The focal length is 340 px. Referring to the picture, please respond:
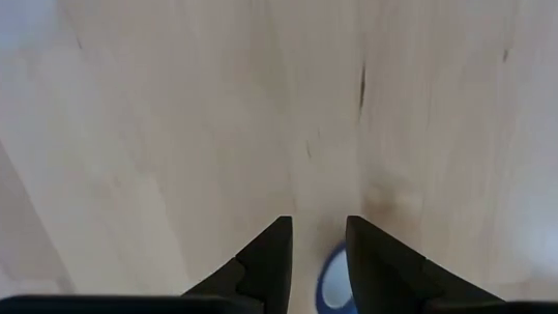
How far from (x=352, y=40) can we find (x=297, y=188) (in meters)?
0.103

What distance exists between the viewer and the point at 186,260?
0.262 meters

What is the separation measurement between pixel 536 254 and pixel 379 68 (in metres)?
0.207

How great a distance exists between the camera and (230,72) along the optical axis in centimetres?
20.8

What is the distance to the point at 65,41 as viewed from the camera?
201mm

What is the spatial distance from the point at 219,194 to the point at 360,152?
10.3cm

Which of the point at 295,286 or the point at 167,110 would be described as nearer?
the point at 167,110

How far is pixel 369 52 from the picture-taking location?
0.204 m

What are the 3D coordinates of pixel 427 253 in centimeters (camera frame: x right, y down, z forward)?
(11.9, 7.7, 26.2)

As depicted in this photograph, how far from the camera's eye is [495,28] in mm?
199

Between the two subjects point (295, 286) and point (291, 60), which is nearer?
point (291, 60)

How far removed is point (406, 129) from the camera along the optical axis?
8.76 inches

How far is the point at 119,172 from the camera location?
0.233m

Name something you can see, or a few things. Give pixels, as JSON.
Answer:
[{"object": "roll", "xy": [333, 291]}]

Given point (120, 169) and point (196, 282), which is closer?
point (120, 169)

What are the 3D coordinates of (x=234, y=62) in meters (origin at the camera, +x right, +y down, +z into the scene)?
(-0.027, -0.057, 0.206)

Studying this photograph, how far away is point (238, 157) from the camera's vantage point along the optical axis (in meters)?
0.230
